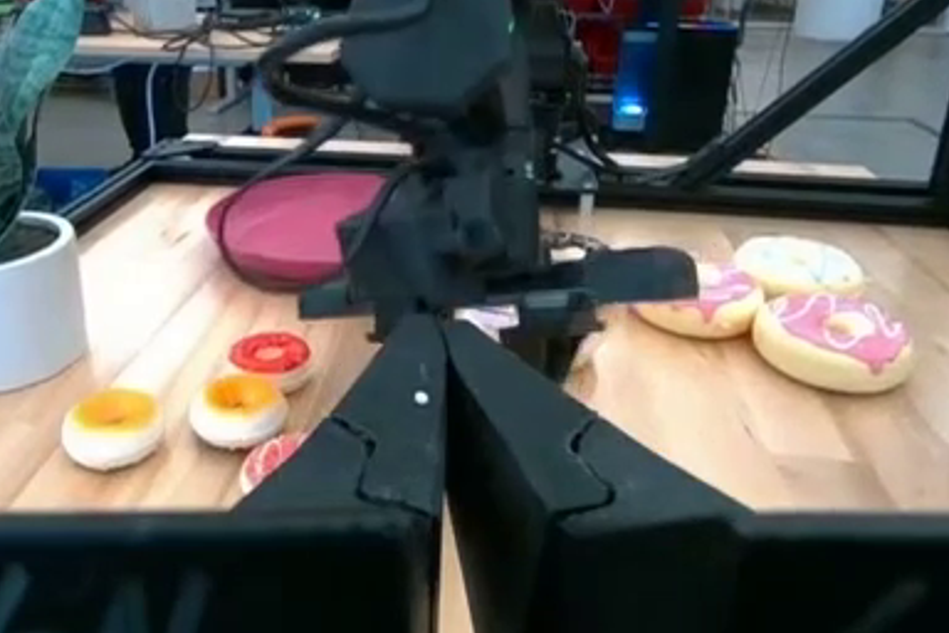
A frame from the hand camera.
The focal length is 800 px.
In gripper-forward terms, how far away is the donut @ (824, 337) from the tips? In inches, please.
12 in.
Is the donut @ (824, 337) left or right of the robot hand?
Right.
